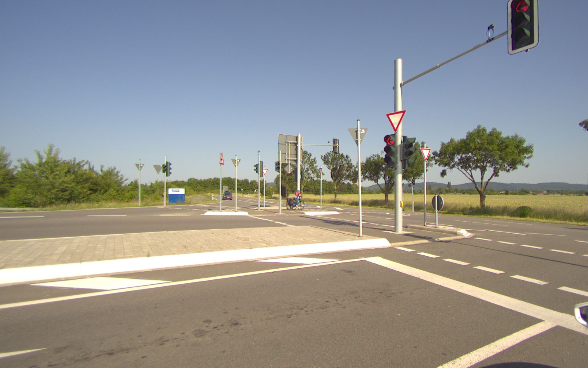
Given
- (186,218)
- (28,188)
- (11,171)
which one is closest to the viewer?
(186,218)

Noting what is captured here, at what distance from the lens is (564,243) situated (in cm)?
900

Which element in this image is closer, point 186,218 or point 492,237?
point 492,237

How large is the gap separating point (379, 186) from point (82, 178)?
39314mm

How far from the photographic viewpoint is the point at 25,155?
26.6m

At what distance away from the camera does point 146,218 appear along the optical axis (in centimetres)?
1276

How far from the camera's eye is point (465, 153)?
38.4 metres

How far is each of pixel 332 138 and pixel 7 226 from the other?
22470 mm

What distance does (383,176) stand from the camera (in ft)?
152

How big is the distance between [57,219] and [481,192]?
36.9 metres

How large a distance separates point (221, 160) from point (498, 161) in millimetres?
28370

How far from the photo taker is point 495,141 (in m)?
32.6

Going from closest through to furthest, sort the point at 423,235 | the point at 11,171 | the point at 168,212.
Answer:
the point at 423,235
the point at 168,212
the point at 11,171

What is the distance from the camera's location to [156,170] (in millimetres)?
24334

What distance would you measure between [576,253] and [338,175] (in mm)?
50501

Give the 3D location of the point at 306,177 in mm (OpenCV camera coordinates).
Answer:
(2624, -2135, 75304)

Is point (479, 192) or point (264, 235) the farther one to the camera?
point (479, 192)

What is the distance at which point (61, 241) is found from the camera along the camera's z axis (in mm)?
6426

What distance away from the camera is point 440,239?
30.2 feet

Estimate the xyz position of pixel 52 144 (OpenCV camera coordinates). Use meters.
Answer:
(-22.23, -3.67, 27.46)

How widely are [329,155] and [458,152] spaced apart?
992 inches

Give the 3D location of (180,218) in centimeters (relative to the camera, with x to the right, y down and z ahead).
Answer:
(-498, 134, 1297)

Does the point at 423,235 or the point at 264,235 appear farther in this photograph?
the point at 423,235
